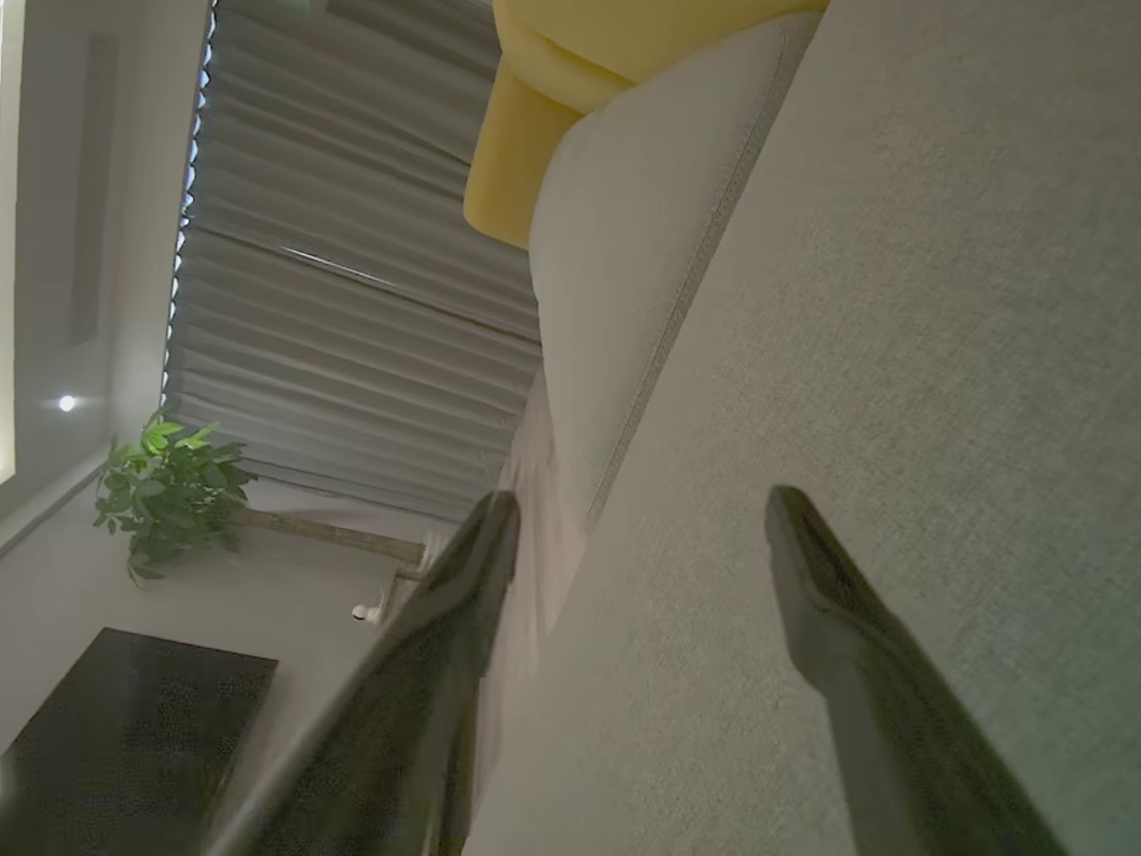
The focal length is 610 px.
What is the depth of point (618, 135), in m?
0.977
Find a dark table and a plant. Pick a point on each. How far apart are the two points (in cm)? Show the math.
Dark table: at (126, 746), depth: about 215.3 cm
Plant: at (169, 491), depth: about 293.1 cm
Gap across the image: about 98.5 cm
Depth gap = 293.1 - 215.3 = 77.8 cm
Distance = sqrt(gap across the image^2 + depth gap^2) = sqrt(98.5^2 + 77.8^2) = 125.5 cm
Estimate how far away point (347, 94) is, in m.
3.078
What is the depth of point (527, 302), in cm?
365.2
